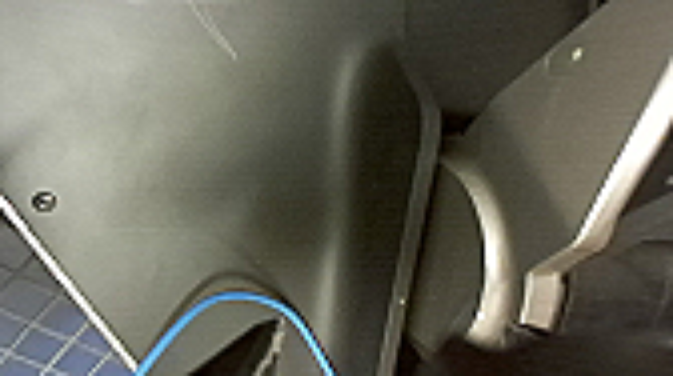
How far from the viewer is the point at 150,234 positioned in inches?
7.05

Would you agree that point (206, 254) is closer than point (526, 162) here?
No

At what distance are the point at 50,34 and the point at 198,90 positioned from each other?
0.063m

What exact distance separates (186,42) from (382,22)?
10.5cm

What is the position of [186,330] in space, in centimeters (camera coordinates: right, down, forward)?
(-7.7, 7.0, 19.0)

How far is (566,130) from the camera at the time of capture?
132mm

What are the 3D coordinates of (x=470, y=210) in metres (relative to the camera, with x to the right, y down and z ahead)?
(0.061, 0.005, 0.158)

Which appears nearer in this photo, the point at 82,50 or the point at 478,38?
the point at 82,50

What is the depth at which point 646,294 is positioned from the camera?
158 millimetres

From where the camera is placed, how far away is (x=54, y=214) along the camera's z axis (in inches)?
6.47

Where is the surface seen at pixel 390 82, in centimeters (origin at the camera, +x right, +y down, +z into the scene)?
(3.0, -6.0, 18.5)

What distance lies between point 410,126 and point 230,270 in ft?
0.398

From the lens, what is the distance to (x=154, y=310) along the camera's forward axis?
0.184m

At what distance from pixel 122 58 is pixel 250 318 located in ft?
0.481

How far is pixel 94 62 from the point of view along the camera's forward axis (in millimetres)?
162

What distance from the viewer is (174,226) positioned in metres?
0.182

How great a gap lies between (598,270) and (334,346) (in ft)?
0.462

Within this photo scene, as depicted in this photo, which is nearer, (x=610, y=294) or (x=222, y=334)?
(x=610, y=294)

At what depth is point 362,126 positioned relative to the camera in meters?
0.195

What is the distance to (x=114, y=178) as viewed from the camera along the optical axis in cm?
17.0

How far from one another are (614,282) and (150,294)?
217mm

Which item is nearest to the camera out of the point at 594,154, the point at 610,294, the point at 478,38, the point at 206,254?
the point at 594,154

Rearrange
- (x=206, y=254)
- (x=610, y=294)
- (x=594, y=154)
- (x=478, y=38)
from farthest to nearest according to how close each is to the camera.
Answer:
(x=478, y=38), (x=206, y=254), (x=610, y=294), (x=594, y=154)
